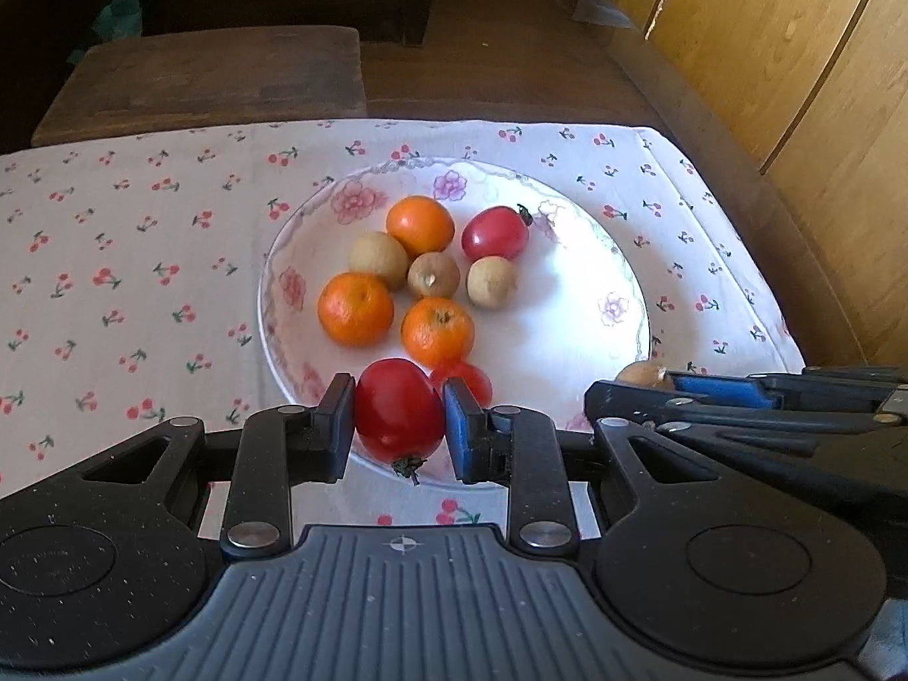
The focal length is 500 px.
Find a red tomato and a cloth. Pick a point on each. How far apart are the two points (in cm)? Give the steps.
Red tomato: at (497, 230), depth ≈ 25.2 cm
Cloth: at (81, 302), depth ≈ 23.2 cm
Gap across the image ≈ 22.9 cm
Depth gap = 25.2 - 23.2 = 2.0 cm
Distance = √(gap across the image² + depth gap²) = √(22.9² + 2.0²) = 23.0 cm
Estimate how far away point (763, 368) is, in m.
0.241
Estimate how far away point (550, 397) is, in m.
0.223
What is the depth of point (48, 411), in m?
0.190
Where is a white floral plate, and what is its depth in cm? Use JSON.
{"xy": [575, 323], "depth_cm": 24.7}
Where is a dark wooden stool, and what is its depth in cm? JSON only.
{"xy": [247, 75], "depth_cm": 37.0}
